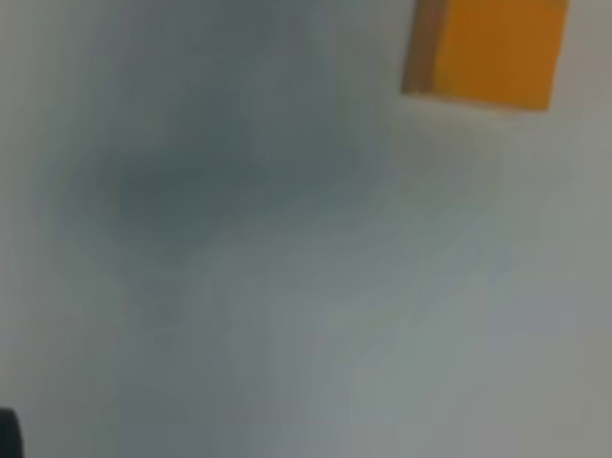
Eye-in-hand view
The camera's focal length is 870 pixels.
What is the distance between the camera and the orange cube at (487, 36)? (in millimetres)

The orange cube at (487, 36) sits about 288 mm away.

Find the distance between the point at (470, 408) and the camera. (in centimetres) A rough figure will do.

The point at (470, 408) sits about 34 cm away.

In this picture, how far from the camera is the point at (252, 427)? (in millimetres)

326 mm or so.

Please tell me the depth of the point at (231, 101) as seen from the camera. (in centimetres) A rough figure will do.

It's roughly 32 cm from the lens.

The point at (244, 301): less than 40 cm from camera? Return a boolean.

true

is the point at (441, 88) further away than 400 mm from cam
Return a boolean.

false

